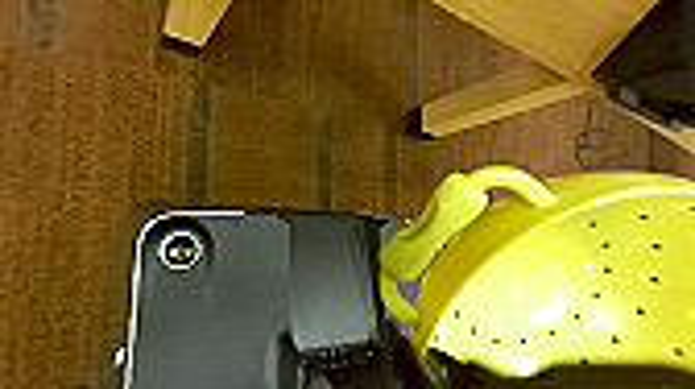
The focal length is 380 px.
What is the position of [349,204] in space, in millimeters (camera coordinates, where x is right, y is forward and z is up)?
(6, 1022, -27)

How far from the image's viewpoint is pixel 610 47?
0.543m

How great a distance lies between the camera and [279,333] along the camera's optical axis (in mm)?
590

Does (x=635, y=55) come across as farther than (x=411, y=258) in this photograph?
Yes

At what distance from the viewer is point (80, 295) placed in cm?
70.5

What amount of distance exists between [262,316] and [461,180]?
52.7cm

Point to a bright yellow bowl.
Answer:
(585,275)

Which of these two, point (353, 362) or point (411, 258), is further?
point (353, 362)

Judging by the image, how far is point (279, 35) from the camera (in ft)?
3.098

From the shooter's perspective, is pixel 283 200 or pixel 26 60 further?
pixel 283 200

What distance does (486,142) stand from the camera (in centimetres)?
134.0

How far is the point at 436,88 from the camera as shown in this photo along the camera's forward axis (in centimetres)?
122.1

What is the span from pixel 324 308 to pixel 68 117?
1.967 ft

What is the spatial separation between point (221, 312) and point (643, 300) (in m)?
0.528

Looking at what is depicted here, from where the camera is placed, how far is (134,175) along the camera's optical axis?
2.490 feet

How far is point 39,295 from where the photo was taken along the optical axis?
678mm

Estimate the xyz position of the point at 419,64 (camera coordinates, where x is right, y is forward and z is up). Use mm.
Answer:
(230, 1191, 414)

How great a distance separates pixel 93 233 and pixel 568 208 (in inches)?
32.48
